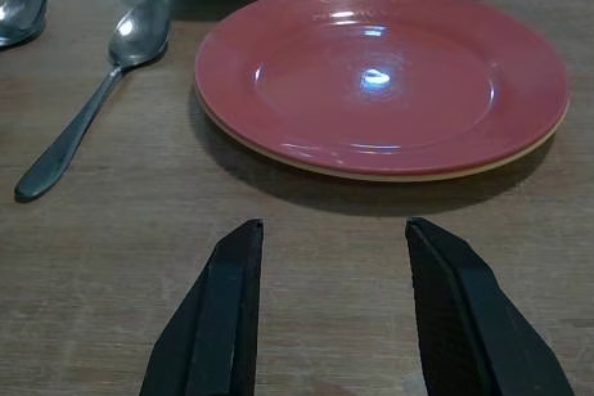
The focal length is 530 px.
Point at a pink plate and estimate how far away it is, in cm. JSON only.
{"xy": [401, 84], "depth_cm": 30.3}
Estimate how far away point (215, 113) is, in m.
0.26
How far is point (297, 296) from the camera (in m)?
0.20
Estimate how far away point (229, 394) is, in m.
0.07
